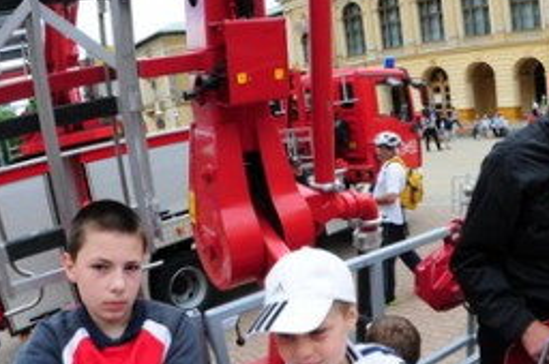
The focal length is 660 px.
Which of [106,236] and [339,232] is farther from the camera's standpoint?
[339,232]

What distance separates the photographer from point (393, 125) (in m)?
11.5

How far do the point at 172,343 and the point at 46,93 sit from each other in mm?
1639

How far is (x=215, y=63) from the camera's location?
345 cm

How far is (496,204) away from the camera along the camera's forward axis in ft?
7.64

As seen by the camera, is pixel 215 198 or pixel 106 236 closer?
pixel 106 236

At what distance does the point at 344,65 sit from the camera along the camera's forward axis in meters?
44.0

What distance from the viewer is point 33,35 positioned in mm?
3274

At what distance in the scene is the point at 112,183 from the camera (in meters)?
7.15

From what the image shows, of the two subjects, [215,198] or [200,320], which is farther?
[215,198]

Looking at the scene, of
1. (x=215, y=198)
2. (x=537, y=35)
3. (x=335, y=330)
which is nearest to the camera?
(x=335, y=330)

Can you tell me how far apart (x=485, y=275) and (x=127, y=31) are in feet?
6.53

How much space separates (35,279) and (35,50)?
3.74 ft

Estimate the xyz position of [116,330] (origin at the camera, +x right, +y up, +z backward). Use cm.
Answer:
(-51, -49, -222)

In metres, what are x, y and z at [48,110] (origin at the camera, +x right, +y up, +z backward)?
(-1.03, 0.32, -3.32)

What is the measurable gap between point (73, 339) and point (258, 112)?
1755mm

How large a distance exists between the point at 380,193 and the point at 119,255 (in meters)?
4.98

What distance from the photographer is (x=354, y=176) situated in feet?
36.4

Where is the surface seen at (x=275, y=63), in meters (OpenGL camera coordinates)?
(0.02, 0.58, -3.41)

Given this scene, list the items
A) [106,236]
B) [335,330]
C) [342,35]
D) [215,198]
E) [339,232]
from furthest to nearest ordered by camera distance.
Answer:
[342,35] > [339,232] > [215,198] > [106,236] > [335,330]

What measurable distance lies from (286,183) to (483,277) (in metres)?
1.48

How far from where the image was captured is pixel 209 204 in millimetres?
3578

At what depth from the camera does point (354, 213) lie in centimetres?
434
